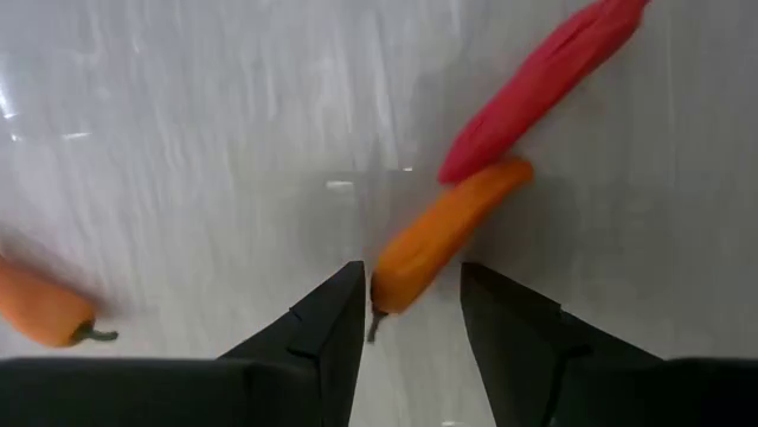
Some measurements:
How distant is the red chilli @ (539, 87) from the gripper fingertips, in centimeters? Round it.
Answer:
Roughly 6 centimetres
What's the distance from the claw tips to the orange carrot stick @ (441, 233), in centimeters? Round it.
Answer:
Roughly 2 centimetres
